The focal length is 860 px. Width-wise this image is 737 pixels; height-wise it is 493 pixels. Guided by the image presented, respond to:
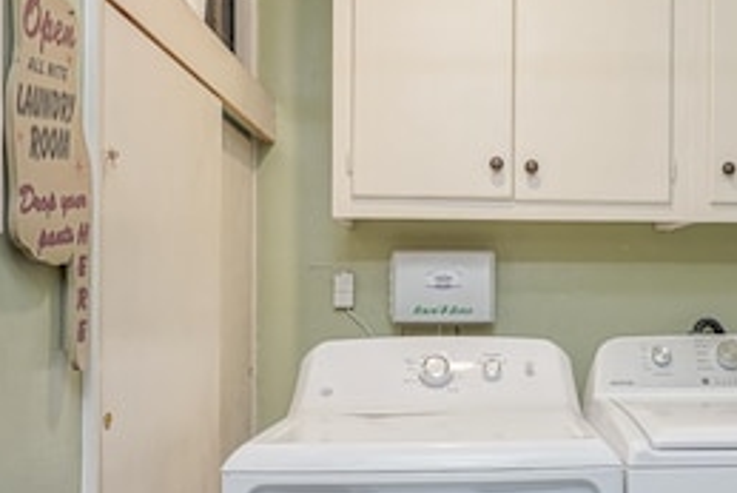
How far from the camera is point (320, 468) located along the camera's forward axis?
161 cm

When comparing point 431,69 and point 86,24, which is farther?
point 431,69

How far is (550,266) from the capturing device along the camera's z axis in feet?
8.10

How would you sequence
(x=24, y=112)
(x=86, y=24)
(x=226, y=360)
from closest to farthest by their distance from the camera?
(x=24, y=112) → (x=86, y=24) → (x=226, y=360)

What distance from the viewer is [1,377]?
1.11 meters

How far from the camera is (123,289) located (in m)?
1.50

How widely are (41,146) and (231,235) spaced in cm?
115

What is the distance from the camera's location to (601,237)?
2453 millimetres

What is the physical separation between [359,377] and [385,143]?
22.9 inches

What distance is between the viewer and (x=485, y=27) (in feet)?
7.10

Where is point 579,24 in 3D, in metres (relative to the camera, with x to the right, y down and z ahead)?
(0.53, -0.56, 2.14)

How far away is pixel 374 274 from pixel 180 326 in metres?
0.84

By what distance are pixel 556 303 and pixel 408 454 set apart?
1012 millimetres

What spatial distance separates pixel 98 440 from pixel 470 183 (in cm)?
113

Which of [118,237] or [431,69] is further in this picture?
[431,69]

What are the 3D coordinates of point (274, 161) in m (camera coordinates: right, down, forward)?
(-0.24, -0.24, 2.61)

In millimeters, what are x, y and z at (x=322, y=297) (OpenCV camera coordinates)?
(-112, 151, 2564)

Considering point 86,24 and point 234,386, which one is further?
point 234,386

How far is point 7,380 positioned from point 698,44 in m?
1.72

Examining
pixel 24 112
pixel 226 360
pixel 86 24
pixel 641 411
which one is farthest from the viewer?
pixel 226 360

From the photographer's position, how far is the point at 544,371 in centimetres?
215

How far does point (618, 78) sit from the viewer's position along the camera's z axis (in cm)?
212

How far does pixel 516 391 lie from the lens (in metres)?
2.13
